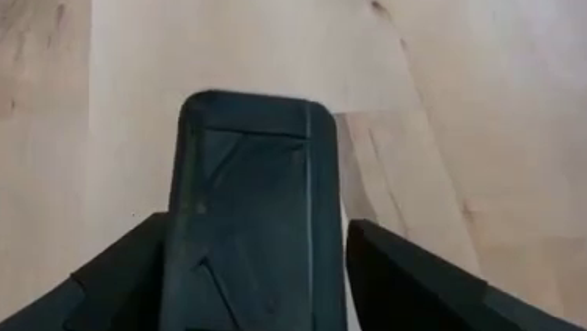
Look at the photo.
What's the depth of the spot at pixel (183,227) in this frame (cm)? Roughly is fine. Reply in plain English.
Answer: Somewhere near 9 cm.
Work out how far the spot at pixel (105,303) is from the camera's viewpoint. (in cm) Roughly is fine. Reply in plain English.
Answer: Its depth is about 6 cm.
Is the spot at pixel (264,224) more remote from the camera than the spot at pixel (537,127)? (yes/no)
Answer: no
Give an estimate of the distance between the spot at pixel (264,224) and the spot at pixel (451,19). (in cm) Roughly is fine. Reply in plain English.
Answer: I get 19 cm.
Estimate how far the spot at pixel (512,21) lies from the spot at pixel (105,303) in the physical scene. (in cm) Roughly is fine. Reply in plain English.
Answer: About 24 cm, straight-line.
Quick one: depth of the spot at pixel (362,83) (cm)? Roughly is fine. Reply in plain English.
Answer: I'd estimate 22 cm.
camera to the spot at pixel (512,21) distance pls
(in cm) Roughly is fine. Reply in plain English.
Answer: Maybe 25 cm.
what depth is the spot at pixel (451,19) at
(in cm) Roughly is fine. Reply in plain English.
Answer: Close to 25 cm.
